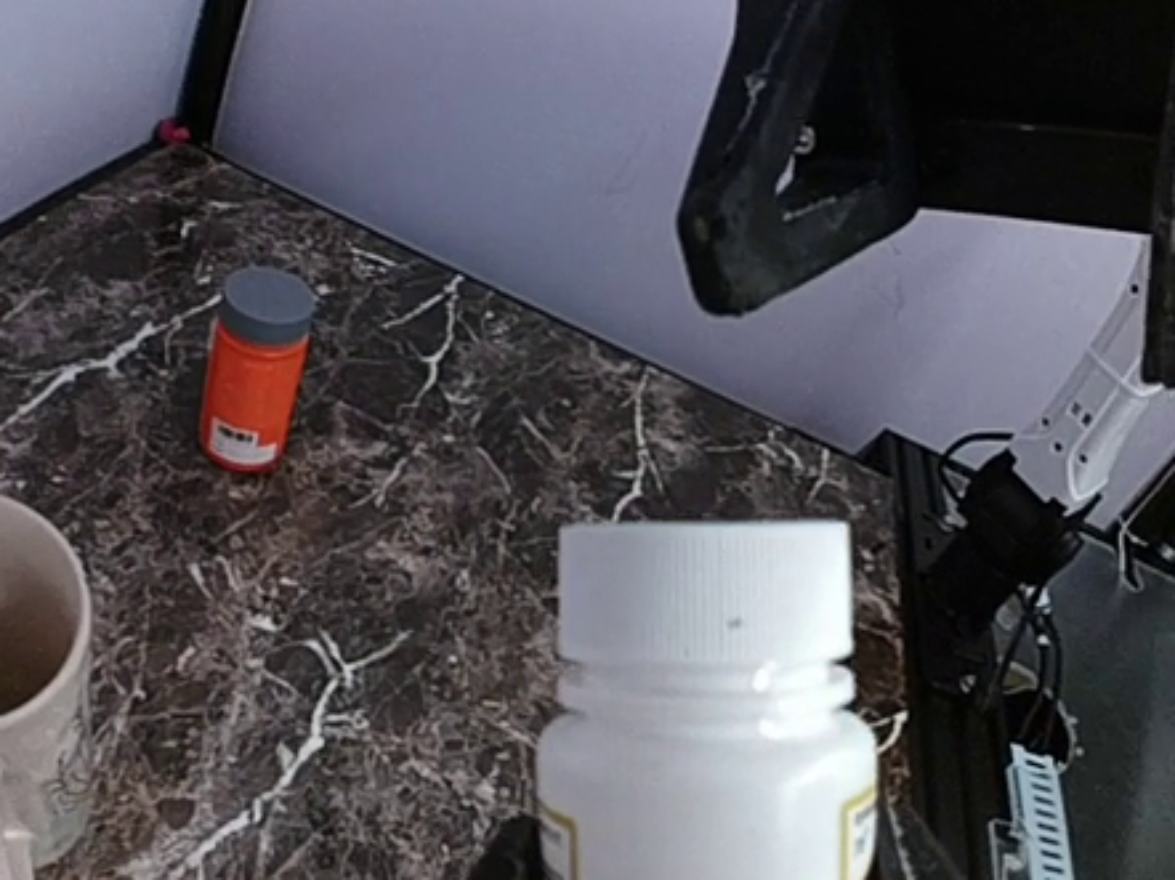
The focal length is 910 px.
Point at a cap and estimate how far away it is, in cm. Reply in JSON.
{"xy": [705, 591], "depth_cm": 7.5}
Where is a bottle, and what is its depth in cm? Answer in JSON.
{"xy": [705, 764], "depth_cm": 7.2}
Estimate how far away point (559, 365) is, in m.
0.704
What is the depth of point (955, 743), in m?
0.551
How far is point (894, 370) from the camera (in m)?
0.828
